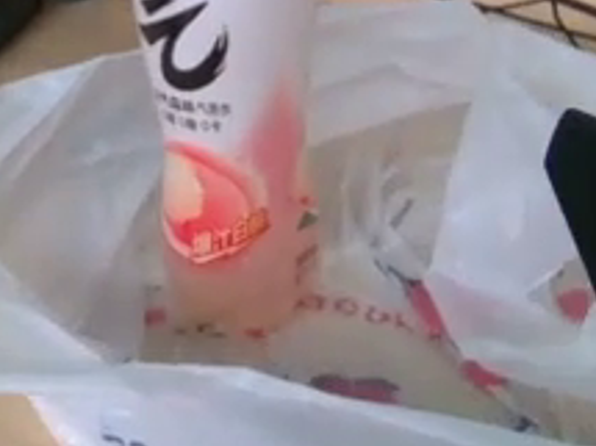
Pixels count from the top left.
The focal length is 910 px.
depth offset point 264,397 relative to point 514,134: -4.5 inches
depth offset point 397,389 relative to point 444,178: -3.1 inches
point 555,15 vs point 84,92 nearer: Point 84,92
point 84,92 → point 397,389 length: 7.1 inches
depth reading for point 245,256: 14.0 inches
